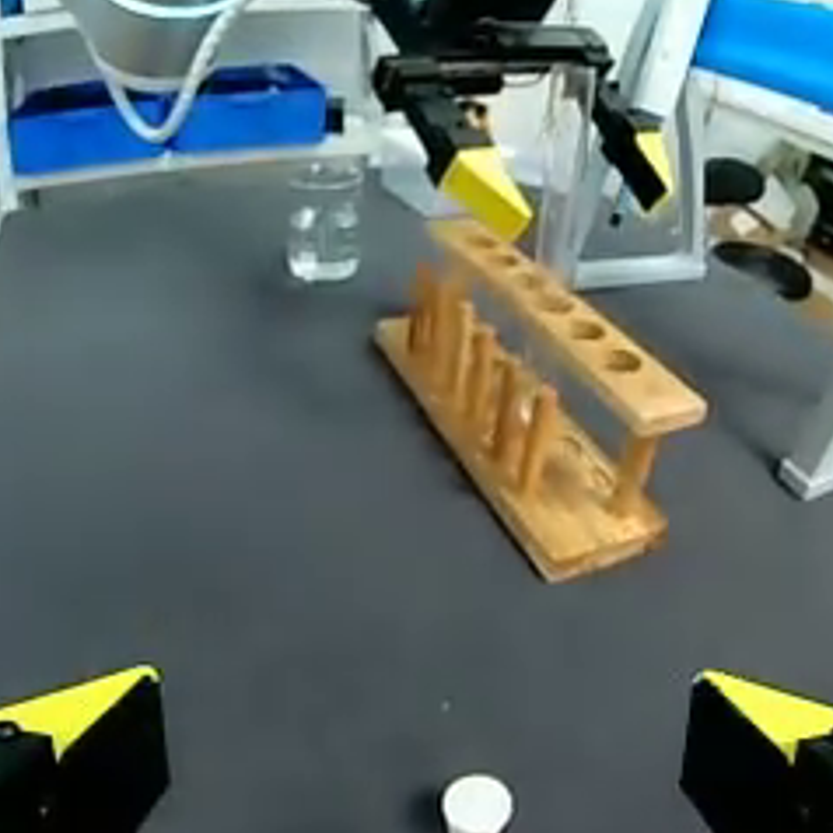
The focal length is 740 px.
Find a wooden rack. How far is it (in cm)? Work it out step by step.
Position in the image: (575, 505)
Endpoints: (470, 475), (601, 315)
Span in pixels = √((601 − 470)² + (475 − 315)²) = 207 px
Actual span ≈ 10.5 cm
Distance = focal length × actual span ÷ span in pixels = 740 × 10.5 ÷ 207 = 37.5 cm
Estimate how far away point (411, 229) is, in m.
0.700
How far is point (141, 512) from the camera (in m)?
0.350
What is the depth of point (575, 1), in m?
2.490
